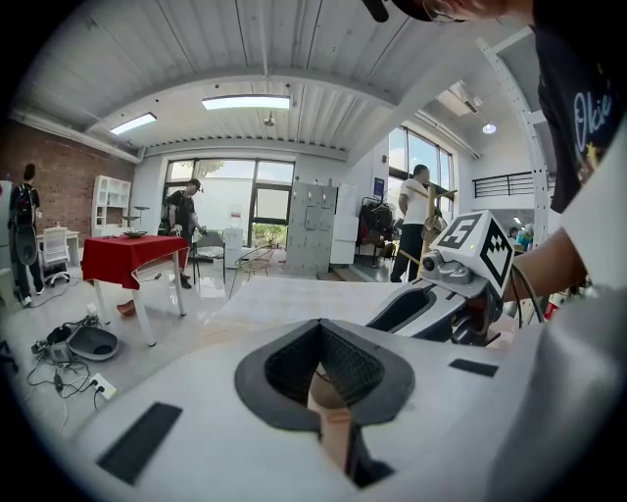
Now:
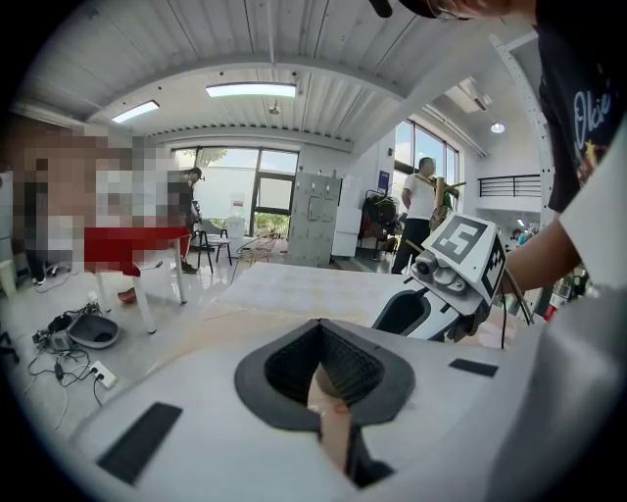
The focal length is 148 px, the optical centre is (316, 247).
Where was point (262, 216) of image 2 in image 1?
[259, 226]
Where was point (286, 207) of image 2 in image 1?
[283, 217]
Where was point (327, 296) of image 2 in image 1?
[323, 309]
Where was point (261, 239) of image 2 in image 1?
[259, 250]
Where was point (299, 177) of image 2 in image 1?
[295, 187]
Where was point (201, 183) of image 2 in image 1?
[199, 195]
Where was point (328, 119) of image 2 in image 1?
[322, 129]
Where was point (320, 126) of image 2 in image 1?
[315, 137]
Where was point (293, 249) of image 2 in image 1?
[291, 259]
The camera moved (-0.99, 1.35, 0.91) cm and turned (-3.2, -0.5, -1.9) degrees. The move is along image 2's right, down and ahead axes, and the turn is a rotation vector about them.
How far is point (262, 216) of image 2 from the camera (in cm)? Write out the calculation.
Same point in image 1: (259, 226)
Lens distortion: small
Corrected for the turn = (259, 226) rotated by (3.2, 0.5, 1.9) degrees = (261, 216)
Shift in x = 261 − 262 = -1 px, too small to triangulate
Estimated depth ≈ 341.1 cm
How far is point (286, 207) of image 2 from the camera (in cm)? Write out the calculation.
Same point in image 1: (283, 217)
Lens distortion: small
Corrected for the turn = (283, 217) rotated by (3.2, 0.5, 1.9) degrees = (285, 207)
Shift in x = 285 − 286 = -1 px, too small to triangulate
Estimated depth ≈ 348.3 cm
